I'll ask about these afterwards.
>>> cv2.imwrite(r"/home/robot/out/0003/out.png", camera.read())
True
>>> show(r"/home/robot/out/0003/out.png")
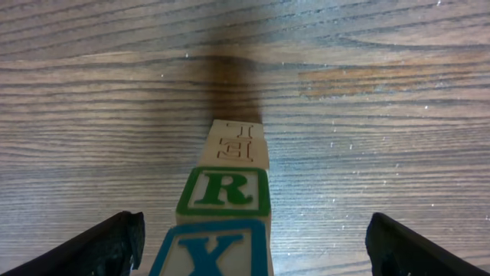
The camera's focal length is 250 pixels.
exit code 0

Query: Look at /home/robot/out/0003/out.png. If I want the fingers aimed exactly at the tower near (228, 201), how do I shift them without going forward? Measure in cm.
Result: 0.5 to the left; 1.8 up
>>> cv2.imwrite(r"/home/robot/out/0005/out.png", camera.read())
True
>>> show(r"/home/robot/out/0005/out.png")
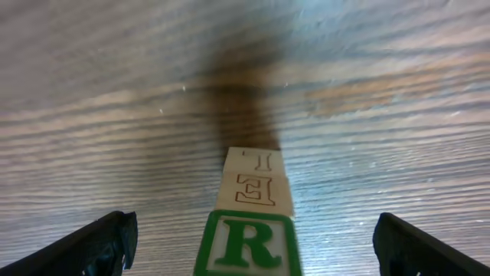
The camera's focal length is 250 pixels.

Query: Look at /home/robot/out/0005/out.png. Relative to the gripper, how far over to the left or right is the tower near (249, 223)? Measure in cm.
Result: 0.2 to the right
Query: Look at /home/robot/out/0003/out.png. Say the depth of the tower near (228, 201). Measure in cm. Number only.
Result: 8.2
